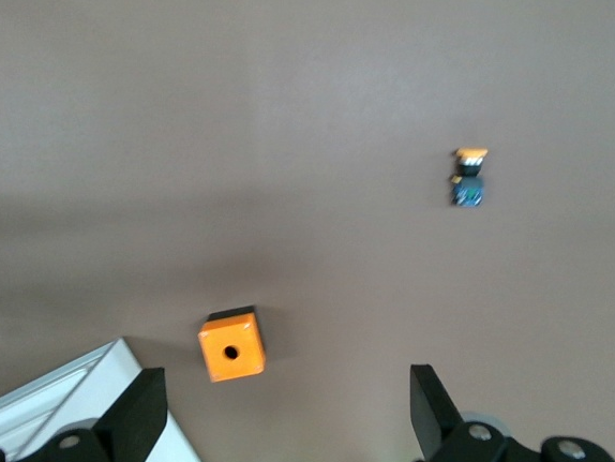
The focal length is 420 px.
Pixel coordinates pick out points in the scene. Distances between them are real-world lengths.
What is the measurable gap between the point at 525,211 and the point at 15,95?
734 mm

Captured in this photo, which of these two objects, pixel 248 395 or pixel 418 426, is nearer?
pixel 418 426

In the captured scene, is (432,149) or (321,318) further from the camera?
(321,318)

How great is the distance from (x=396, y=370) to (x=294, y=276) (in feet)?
0.736

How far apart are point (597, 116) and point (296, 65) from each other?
0.429 meters

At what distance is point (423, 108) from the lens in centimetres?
56.7

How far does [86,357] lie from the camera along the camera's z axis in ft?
2.041

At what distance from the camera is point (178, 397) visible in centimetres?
66.2

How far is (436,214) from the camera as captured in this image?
599mm

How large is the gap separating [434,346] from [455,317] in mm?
57

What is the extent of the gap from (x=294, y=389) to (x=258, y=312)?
0.141m

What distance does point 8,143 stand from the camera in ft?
1.888

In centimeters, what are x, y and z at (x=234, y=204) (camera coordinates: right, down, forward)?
(-10.5, -3.9, 59.5)

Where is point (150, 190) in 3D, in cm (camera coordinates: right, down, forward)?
(-22.3, -5.8, 59.1)

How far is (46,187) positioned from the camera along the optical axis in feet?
1.932

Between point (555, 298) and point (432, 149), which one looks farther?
point (555, 298)

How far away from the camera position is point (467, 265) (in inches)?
24.25

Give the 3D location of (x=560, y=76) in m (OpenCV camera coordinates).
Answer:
(0.350, -0.213, 0.557)

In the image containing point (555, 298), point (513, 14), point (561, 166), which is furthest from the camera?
point (555, 298)

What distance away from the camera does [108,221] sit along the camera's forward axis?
1.968 ft

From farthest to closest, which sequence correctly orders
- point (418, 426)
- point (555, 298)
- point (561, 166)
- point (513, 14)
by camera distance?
point (555, 298), point (561, 166), point (513, 14), point (418, 426)

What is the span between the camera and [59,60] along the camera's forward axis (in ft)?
1.811

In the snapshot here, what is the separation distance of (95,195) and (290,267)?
297 millimetres
